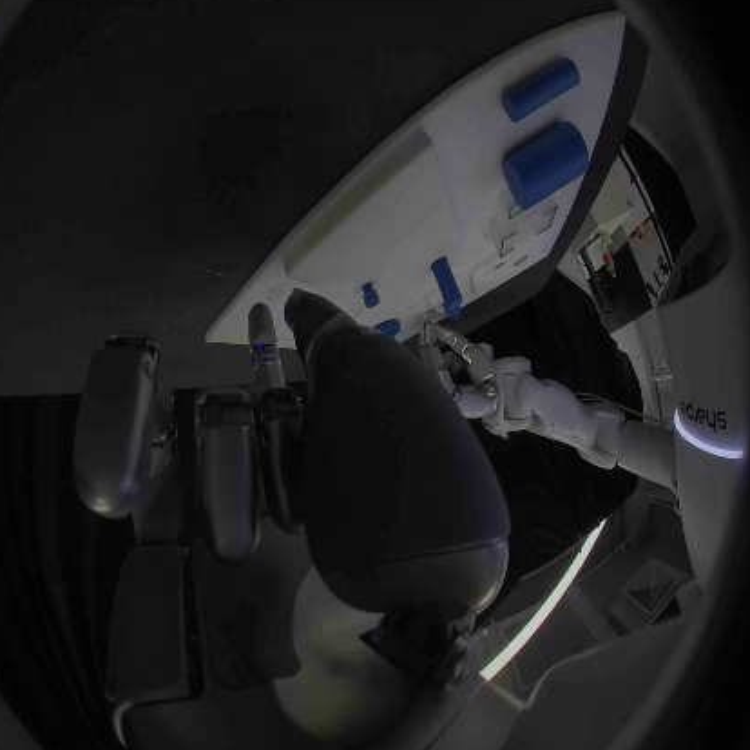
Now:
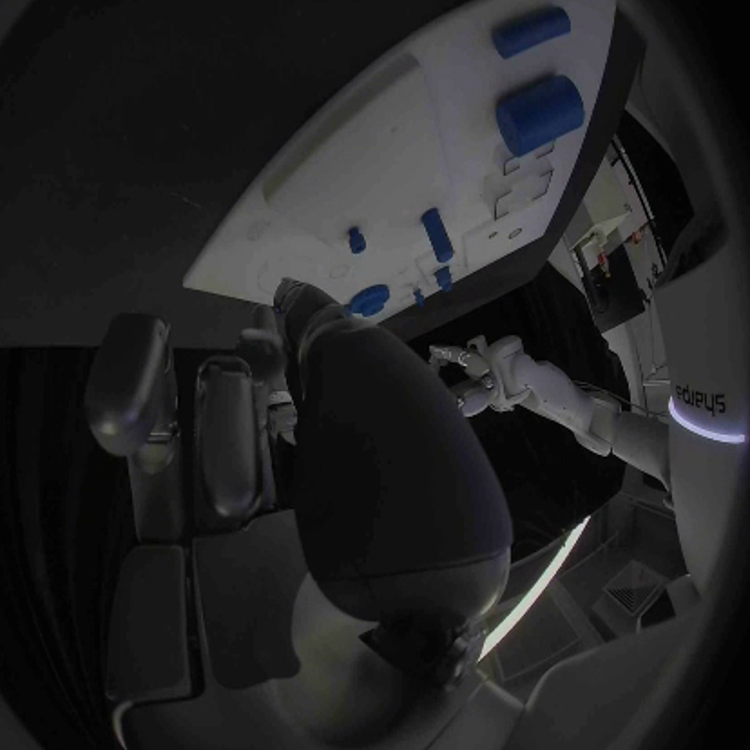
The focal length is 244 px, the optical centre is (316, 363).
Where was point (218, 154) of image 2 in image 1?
[239, 231]
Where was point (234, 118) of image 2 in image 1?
[254, 199]
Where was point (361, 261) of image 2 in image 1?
[374, 310]
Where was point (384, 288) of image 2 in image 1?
[395, 323]
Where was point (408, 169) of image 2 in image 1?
[419, 231]
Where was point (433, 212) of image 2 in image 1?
[442, 261]
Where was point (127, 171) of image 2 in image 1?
[151, 250]
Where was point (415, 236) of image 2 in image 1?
[424, 279]
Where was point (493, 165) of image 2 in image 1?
[499, 208]
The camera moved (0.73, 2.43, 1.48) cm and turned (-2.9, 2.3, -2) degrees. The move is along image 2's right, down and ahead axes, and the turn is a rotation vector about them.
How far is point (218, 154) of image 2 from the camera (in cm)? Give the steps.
In image 1: (239, 231)
Lens distortion: too large to triangulate
Depth by eye ≈ 11.3 cm
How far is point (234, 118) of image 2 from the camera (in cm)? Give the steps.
In image 1: (254, 199)
Lens distortion: too large to triangulate
Depth by eye ≈ 9.8 cm
